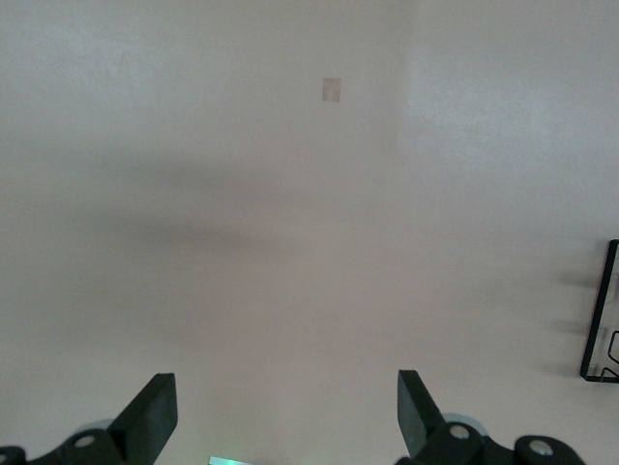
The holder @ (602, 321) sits 56 centimeters from the camera.
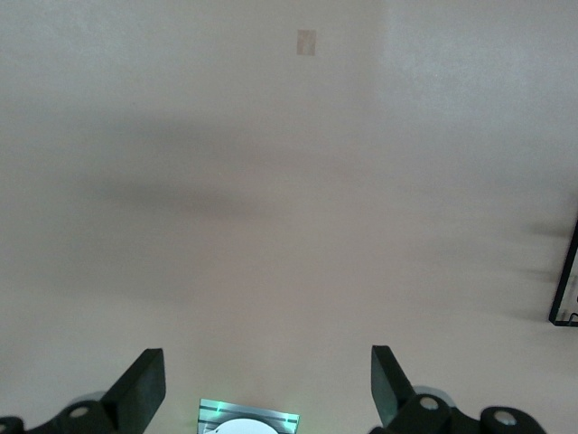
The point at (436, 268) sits 56 centimeters from the camera.
